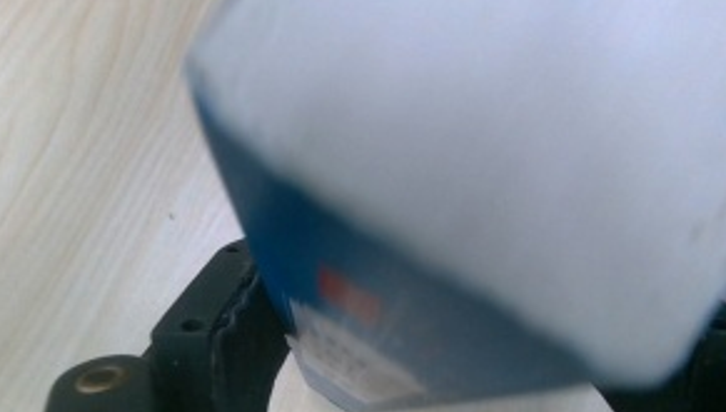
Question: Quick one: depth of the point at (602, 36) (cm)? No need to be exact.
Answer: It's roughly 5cm from the lens.

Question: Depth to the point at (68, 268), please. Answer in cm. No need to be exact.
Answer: Close to 26cm.

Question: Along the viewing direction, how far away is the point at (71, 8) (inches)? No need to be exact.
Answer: Roughly 12in from the viewpoint.

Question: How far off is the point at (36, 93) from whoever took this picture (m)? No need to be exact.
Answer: 0.29m from the camera.

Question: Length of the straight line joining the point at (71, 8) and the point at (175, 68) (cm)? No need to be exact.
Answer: Around 7cm, point to point.

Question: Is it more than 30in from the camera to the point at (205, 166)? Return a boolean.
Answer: False

